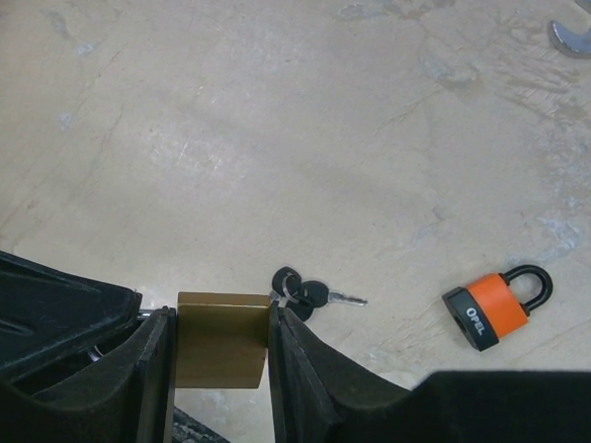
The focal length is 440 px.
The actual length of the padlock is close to 77 mm.
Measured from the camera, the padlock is 317 mm away.
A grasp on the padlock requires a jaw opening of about 43 mm.
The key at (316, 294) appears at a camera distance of 360 mm.
